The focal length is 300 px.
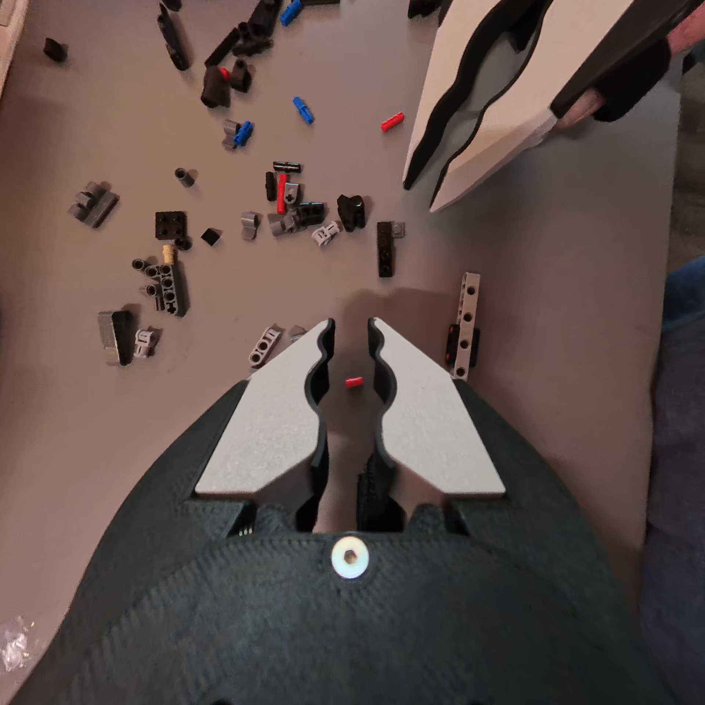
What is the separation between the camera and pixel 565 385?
0.18 meters

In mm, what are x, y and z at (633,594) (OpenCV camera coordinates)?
(159, 137, 168)

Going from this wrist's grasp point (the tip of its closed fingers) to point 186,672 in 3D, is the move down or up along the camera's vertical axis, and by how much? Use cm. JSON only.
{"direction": "down", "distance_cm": 5.7}

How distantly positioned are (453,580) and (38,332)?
0.24 metres

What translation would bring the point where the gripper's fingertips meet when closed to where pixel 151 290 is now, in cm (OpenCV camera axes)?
(-11.7, -2.1, 2.0)

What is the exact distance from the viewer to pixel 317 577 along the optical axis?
47mm

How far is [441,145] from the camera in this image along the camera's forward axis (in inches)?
7.38

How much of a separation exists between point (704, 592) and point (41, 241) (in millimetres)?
400

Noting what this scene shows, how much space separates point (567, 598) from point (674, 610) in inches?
7.56

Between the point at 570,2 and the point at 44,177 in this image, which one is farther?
the point at 44,177

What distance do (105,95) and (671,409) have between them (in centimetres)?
38.7

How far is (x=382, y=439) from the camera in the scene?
7.5 cm

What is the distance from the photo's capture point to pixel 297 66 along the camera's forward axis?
0.19m

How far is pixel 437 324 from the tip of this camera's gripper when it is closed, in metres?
0.06

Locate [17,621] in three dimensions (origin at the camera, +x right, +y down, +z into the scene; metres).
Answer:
(-0.182, 0.146, 0.161)

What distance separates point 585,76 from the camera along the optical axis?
0.355ft

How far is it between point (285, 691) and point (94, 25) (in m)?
0.33

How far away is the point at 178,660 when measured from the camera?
39 mm

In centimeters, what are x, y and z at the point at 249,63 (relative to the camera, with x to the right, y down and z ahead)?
(-6.6, -18.5, 18.9)

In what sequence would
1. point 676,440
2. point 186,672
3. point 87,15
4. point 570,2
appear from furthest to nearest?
point 87,15
point 676,440
point 570,2
point 186,672

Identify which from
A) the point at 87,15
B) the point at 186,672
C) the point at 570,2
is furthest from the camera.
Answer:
the point at 87,15

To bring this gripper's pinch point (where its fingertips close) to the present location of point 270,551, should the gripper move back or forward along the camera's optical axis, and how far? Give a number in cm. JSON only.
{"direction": "back", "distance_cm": 10.2}

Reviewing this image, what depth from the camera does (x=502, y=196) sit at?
186mm

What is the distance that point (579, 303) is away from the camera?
0.594 ft

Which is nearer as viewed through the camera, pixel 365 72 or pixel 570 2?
pixel 570 2

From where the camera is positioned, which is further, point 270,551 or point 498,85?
point 498,85

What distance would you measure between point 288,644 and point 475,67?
0.21 metres
